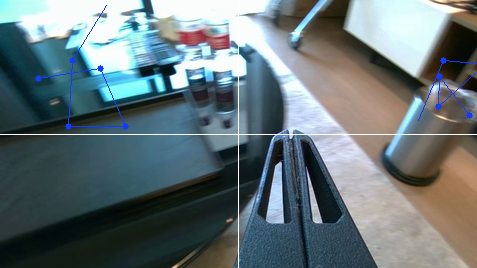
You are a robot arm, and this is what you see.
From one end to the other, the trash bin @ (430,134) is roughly 0.374 metres.
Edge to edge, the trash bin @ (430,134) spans 0.190 metres.
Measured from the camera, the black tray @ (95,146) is 0.471 metres away.
